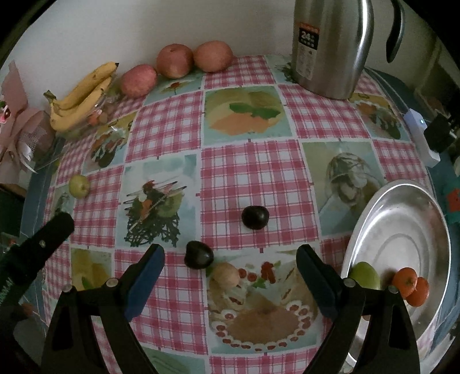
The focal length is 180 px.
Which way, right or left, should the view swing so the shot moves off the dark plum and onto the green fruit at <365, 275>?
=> right
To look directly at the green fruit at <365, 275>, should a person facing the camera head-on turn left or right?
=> left
